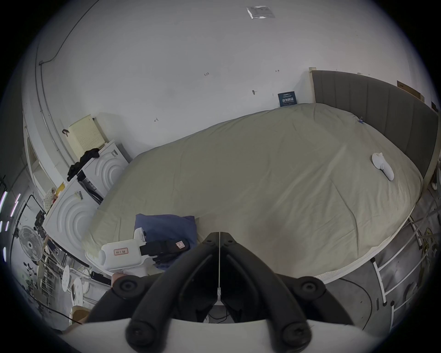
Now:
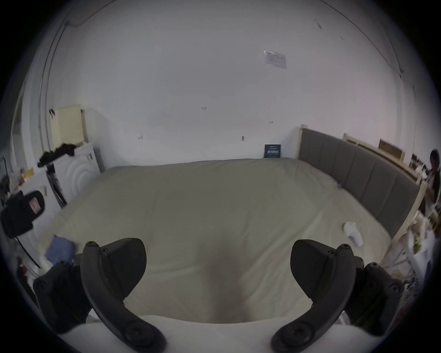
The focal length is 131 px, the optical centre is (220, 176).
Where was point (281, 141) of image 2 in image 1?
[293, 88]
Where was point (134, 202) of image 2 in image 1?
[162, 173]
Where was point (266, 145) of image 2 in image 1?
[279, 94]
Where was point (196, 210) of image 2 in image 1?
[218, 162]
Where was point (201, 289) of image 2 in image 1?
[228, 229]
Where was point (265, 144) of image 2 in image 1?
[278, 94]
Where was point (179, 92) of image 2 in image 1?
[178, 68]
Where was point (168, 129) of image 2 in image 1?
[179, 103]
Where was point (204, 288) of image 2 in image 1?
[231, 229]
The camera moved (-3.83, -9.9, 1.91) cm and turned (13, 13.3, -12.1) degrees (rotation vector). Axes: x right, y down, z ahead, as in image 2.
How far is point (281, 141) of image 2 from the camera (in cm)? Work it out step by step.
In image 1: (293, 88)
Lens distortion: too large to triangulate
Depth ~ 118.6 cm
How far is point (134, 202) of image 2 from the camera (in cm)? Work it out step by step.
In image 1: (162, 173)
Lens distortion: too large to triangulate
Depth ~ 60.2 cm
